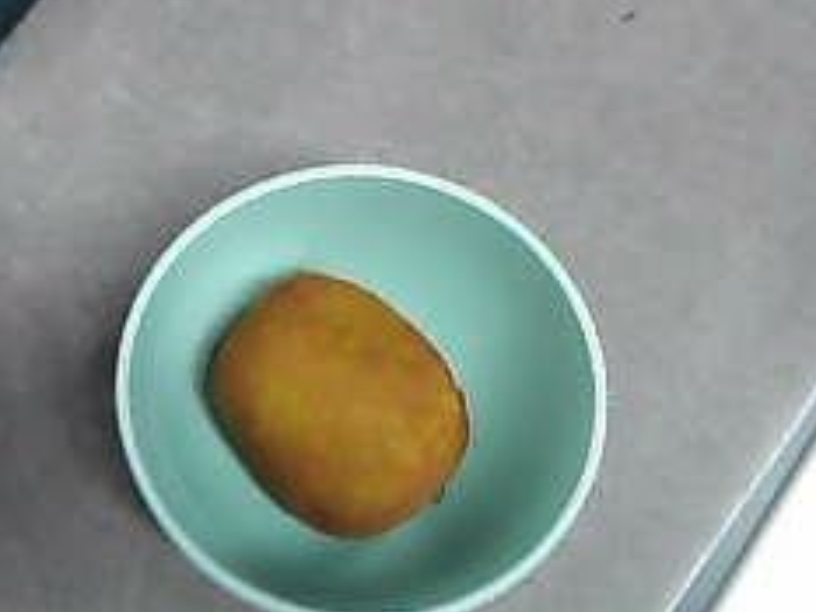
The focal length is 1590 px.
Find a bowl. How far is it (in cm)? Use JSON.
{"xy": [422, 239], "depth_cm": 41.6}
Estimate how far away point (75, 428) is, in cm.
43.9
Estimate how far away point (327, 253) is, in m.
0.423
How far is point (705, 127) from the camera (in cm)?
47.2
